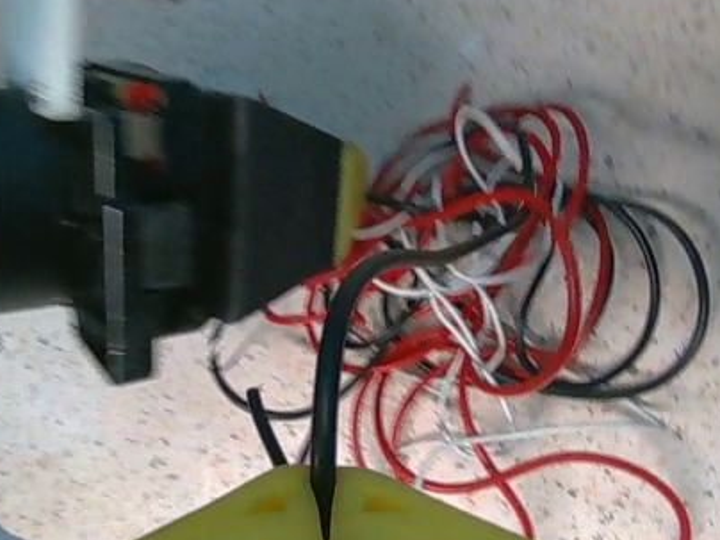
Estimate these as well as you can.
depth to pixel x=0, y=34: 37.5 cm
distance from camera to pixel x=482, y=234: 24.9 cm
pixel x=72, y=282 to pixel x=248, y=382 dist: 13.9 cm
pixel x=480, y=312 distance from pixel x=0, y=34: 31.0 cm
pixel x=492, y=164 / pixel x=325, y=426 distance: 18.8 cm
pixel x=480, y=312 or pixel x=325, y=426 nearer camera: Pixel x=325, y=426
